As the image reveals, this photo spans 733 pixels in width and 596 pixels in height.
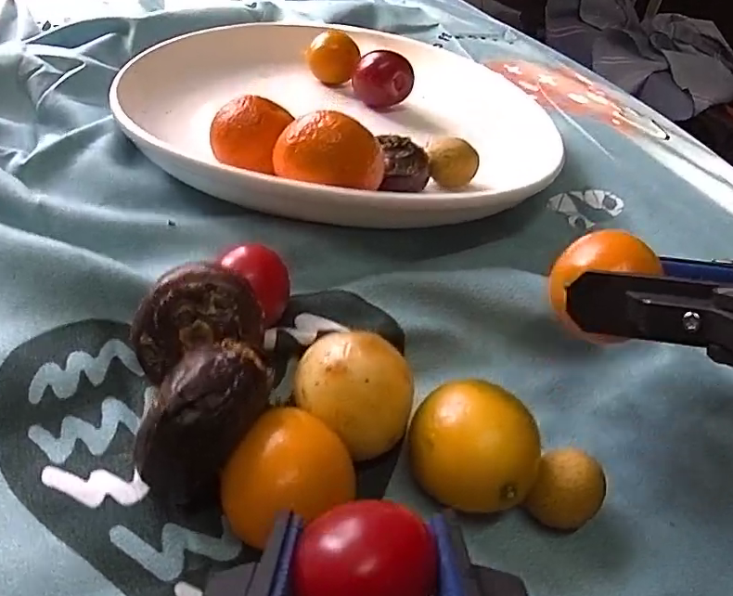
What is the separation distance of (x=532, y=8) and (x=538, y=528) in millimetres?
1265

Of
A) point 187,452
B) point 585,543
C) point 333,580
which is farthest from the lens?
point 585,543

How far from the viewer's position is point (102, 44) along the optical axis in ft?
1.161

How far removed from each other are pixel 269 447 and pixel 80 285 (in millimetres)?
104

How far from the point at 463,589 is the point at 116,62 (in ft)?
1.305

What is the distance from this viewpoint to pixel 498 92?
1.213 feet

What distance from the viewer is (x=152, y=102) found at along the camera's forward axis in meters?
0.303

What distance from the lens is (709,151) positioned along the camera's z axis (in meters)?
0.469

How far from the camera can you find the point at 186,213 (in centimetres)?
24.2

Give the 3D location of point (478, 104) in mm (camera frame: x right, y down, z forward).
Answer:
(76, -135, 375)

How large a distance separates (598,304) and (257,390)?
10.1 centimetres

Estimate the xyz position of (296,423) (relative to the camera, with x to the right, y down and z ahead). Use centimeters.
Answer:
(-1.8, 3.3, 14.5)

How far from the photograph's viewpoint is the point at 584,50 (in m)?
1.049

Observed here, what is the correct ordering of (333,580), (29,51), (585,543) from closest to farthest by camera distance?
(333,580), (585,543), (29,51)

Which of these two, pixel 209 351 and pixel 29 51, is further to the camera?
pixel 29 51

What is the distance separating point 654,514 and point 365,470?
0.104 metres

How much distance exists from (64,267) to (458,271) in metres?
0.154

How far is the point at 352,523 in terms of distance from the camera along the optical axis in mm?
100

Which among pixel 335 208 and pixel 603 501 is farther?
pixel 335 208

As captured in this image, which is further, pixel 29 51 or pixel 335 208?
pixel 29 51

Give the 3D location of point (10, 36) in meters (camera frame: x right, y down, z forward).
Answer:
(-0.317, -0.251, 0.406)

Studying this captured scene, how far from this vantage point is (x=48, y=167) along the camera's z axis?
0.253 metres

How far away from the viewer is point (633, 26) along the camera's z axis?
3.649 ft
